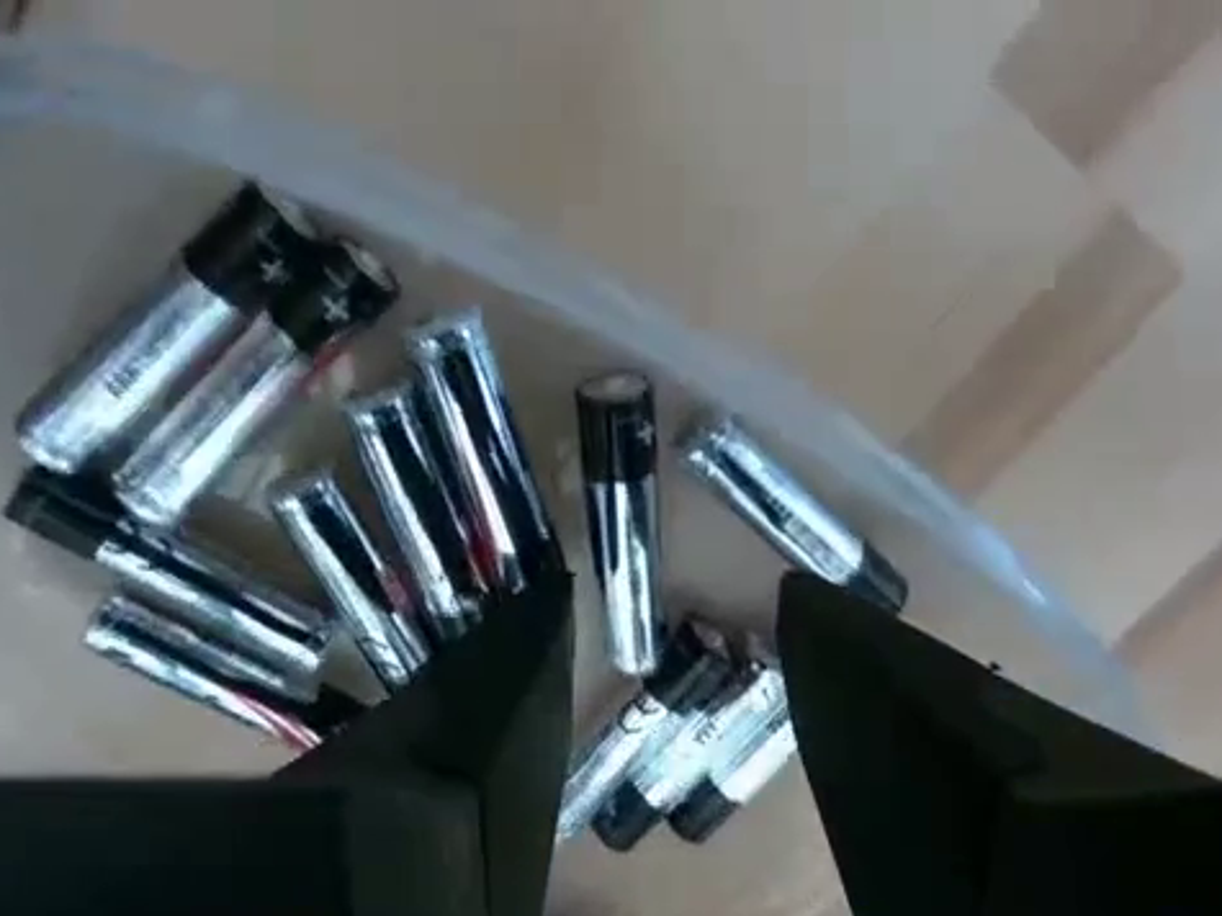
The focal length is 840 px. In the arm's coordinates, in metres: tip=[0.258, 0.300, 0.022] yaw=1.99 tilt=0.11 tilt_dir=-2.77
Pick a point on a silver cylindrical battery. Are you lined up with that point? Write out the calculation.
Silver cylindrical battery: pixel (387, 433)
Going straight down, the gripper lands at: (676, 573)
Gap right in the image ≈ -0.039 m
Gap up in the image ≈ 0.024 m
Image right, in the arm's axes = (cos(yaw), sin(yaw)) = (cos(1.99), sin(1.99)) = (-0.407, 0.913)
Image up, in the arm's axes = (-sin(yaw), cos(yaw)) = (-0.913, -0.407)
Move = gap right * image right + gap up * image up = -0.039 * (-0.407, 0.913) + 0.024 * (-0.913, -0.407) = (-0.006, -0.045) m
Target = tip + move = (0.258, 0.300) + (-0.006, -0.045) = (0.252, 0.255) m
Length of the move = sqrt((-0.006)^2 + (-0.045)^2) = 0.045 m
Lined up (within 0.02 m)? 0.045 >= 0.02, so no
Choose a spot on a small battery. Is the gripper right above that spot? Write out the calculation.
Small battery: pixel (724, 459)
Going straight down, the gripper lands at: (676, 573)
Gap right in the image ≈ 0.006 m
Gap up in the image ≈ 0.018 m
Image right, in the arm's axes = (cos(yaw), sin(yaw)) = (cos(1.99), sin(1.99)) = (-0.407, 0.913)
Image up, in the arm's axes = (-sin(yaw), cos(yaw)) = (-0.913, -0.407)
Move = gap right * image right + gap up * image up = 0.006 * (-0.407, 0.913) + 0.018 * (-0.913, -0.407) = (-0.019, -0.002) m
Target = tip + move = (0.258, 0.300) + (-0.019, -0.002) = (0.239, 0.298) m
Length of the move = sqrt((-0.019)^2 + (-0.002)^2) = 0.019 m
Lined up (within 0.02 m)? 0.019 < 0.02, so yes
